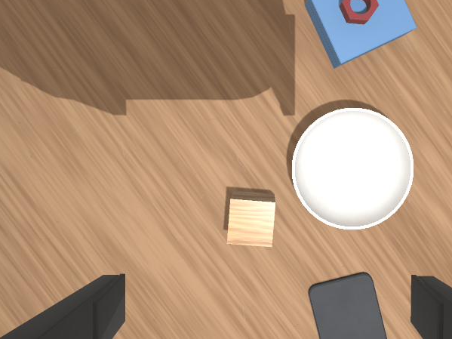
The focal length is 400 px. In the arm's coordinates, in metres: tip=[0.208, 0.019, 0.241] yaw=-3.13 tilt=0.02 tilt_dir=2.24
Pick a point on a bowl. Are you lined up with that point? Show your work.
Bowl: at (352, 168)
Where the gripper would land: (264, 171)
Offset right in the picture ~ 0.101 m
Offset up in the picture ~ 0.004 m
Picture right, in the arm's axes = (cos(yaw), sin(yaw)) = (cos(-3.13), sin(-3.13)) = (-1.000, -0.012)
Picture up, in the arm's axes = (-sin(yaw), cos(yaw)) = (0.012, -1.000)
Move = offset right * picture right + offset up * picture up = 0.101 * (-1.000, -0.012) + 0.004 * (0.012, -1.000) = (-0.101, -0.005) m
New position = tip + move = (0.208, 0.019) + (-0.101, -0.005) = (0.107, 0.014) m
Distance to move = sqrt((-0.101)**2 + (-0.005)**2) = 0.101 m
Lined up (within 0.02 m)? 0.101 >= 0.02, so no
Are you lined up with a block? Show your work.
Block: at (251, 219)
Where the gripper would land: (264, 171)
Offset right in the picture ~ -0.014 m
Offset up in the picture ~ -0.044 m
Picture right, in the arm's axes = (cos(yaw), sin(yaw)) = (cos(-3.13), sin(-3.13)) = (-1.000, -0.012)
Picture up, in the arm's axes = (-sin(yaw), cos(yaw)) = (0.012, -1.000)
Move = offset right * picture right + offset up * picture up = -0.014 * (-1.000, -0.012) + (-0.044) * (0.012, -1.000) = (0.013, 0.044) m
New position = tip + move = (0.208, 0.019) + (0.013, 0.044) = (0.221, 0.063) m
Distance to move = sqrt(0.013**2 + 0.044**2) = 0.046 m
Lined up (within 0.02 m)? 0.046 >= 0.02, so no
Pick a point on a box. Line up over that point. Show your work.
Box: at (355, 35)
Where the gripper would land: (264, 171)
Offset right in the picture ~ 0.094 m
Offset up in the picture ~ 0.148 m
Picture right, in the arm's axes = (cos(yaw), sin(yaw)) = (cos(-3.13), sin(-3.13)) = (-1.000, -0.012)
Picture up, in the arm's axes = (-sin(yaw), cos(yaw)) = (0.012, -1.000)
Move = offset right * picture right + offset up * picture up = 0.094 * (-1.000, -0.012) + 0.148 * (0.012, -1.000) = (-0.092, -0.149) m
New position = tip + move = (0.208, 0.019) + (-0.092, -0.149) = (0.116, -0.130) m
Distance to move = sqrt((-0.092)**2 + (-0.149)**2) = 0.175 m
Lined up to begin with (within 0.02 m)? 0.175 >= 0.02, so no
